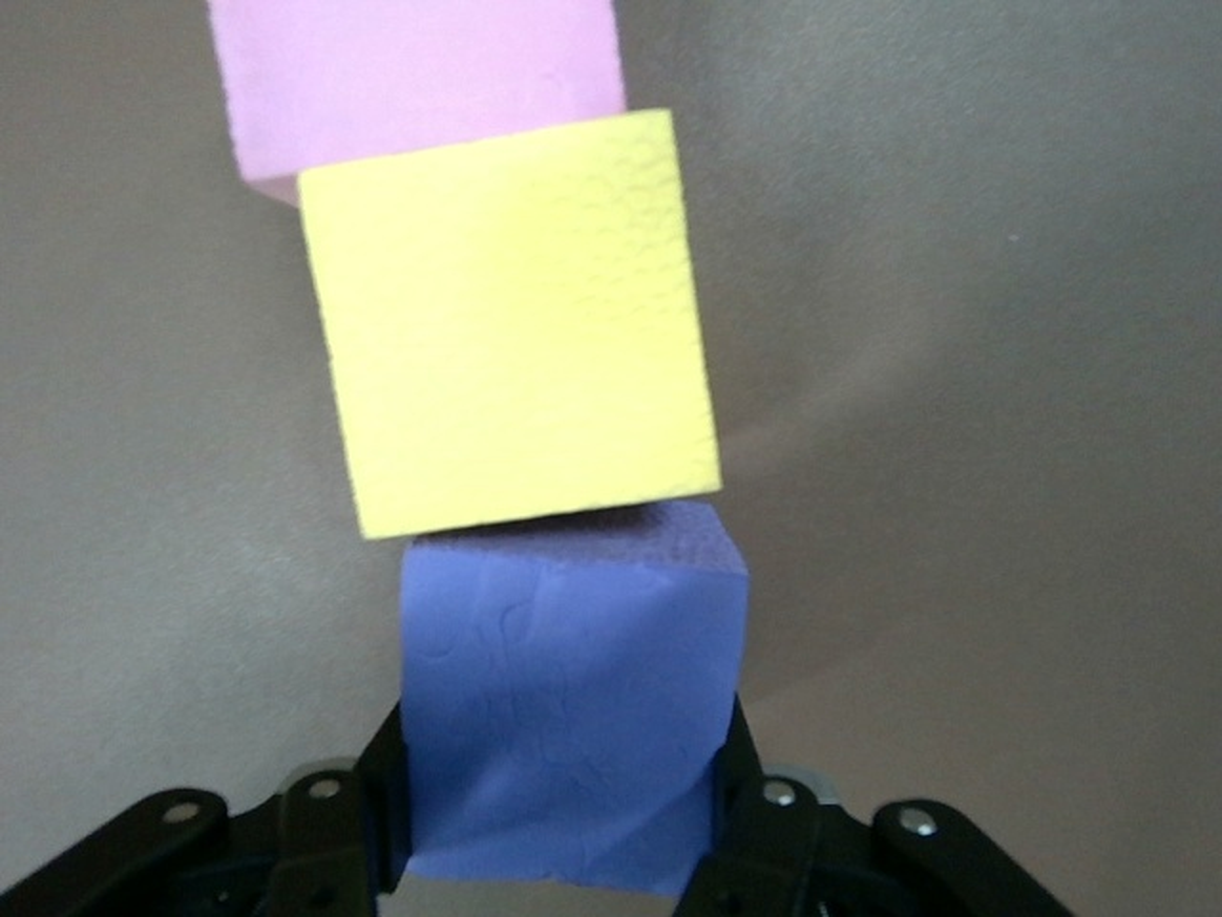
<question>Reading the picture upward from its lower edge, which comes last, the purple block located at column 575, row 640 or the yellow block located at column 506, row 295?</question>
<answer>The yellow block</answer>
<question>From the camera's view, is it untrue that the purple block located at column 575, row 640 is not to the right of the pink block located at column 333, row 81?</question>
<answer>Yes</answer>
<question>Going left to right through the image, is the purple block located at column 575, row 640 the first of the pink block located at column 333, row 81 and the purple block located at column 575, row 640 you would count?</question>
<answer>No</answer>
